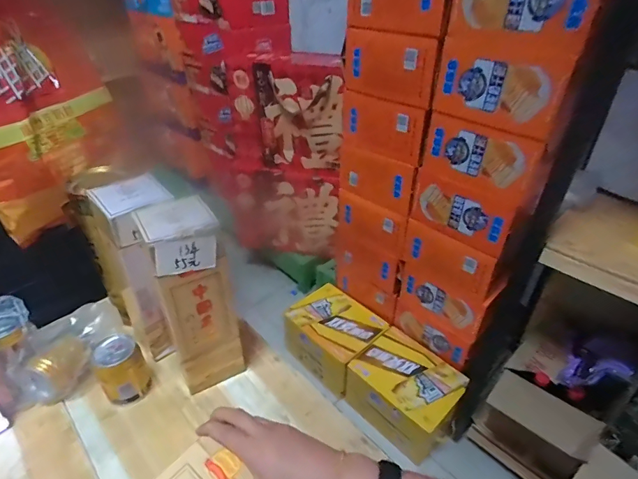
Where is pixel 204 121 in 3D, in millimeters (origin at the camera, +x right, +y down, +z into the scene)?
(-499, -511, 1714)

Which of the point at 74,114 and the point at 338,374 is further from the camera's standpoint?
the point at 338,374

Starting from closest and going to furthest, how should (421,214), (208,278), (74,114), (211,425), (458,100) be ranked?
(211,425) < (208,278) < (74,114) < (458,100) < (421,214)

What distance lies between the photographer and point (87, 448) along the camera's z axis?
53.7 centimetres

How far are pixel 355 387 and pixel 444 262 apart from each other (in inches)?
17.04

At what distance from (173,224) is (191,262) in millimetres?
51

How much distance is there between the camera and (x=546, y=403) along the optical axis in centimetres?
81.9

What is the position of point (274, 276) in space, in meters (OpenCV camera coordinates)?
(-0.189, 0.159, 1.680)

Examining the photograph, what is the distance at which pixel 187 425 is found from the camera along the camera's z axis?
0.563 metres

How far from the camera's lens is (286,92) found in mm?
1164

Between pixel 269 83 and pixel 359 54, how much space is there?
0.370 metres

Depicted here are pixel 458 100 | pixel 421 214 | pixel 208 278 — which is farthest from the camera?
pixel 421 214

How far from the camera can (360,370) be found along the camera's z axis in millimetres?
1068

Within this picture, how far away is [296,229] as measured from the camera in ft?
4.927

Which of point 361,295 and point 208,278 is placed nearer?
point 208,278

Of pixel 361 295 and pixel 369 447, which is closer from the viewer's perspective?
pixel 369 447

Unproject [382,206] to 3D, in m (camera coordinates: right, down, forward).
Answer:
(0.169, -0.089, 1.053)

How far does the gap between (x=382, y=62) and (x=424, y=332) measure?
723mm

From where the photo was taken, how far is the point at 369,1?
79.1 centimetres

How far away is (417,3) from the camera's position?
72.6cm

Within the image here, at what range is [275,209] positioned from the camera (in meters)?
1.488

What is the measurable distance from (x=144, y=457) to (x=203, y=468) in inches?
5.96

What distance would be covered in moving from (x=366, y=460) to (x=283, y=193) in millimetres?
1087
